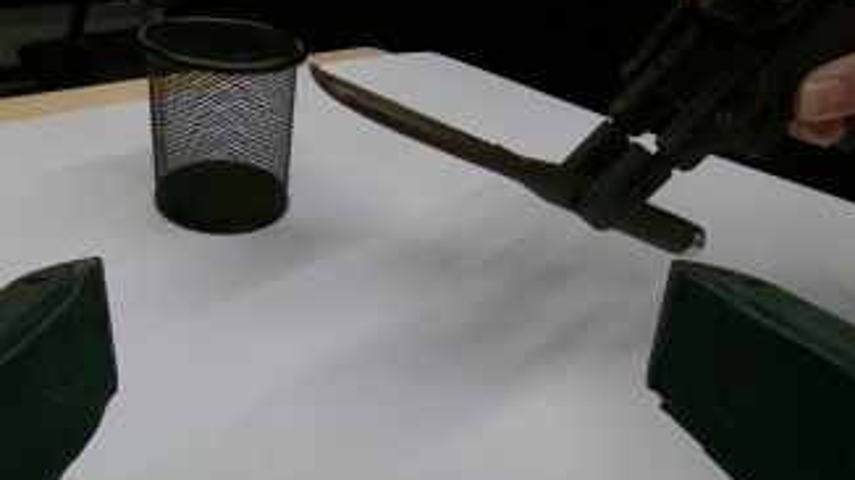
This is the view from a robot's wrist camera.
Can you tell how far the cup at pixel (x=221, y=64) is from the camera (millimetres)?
271 millimetres
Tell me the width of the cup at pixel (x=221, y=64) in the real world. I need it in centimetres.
7 centimetres
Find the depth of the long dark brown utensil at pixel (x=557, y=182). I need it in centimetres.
26 centimetres
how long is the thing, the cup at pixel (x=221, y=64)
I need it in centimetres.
13 centimetres
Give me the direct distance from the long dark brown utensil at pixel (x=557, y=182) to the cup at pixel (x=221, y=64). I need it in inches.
7 inches
